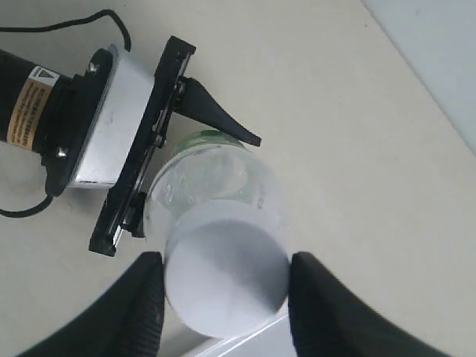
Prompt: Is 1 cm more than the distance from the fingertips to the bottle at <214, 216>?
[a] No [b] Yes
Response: [a] No

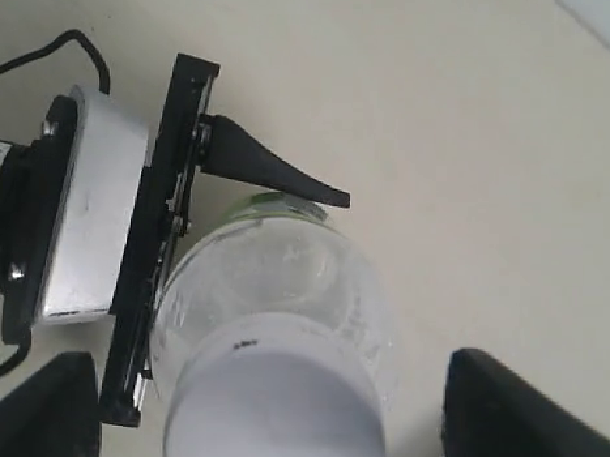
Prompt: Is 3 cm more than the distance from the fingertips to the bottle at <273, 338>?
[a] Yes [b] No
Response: [a] Yes

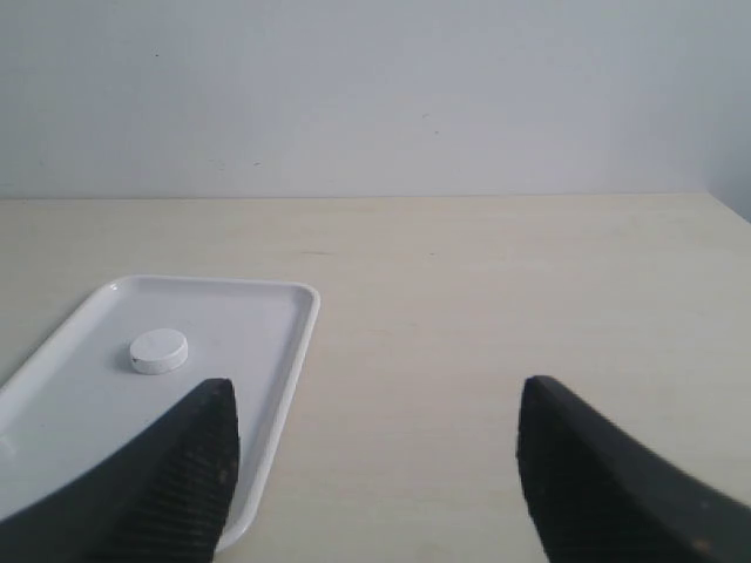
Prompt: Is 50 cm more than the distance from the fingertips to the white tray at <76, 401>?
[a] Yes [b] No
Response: [a] Yes

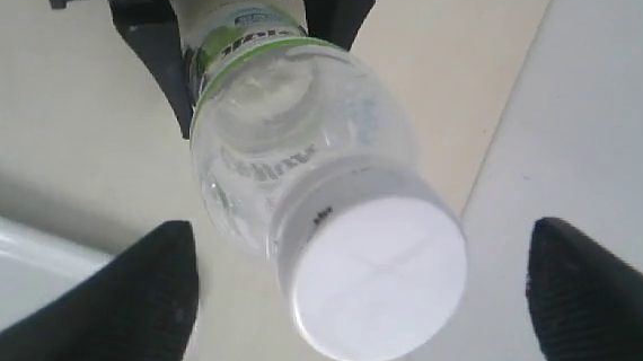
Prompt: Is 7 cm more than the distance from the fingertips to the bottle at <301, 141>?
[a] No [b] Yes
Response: [b] Yes

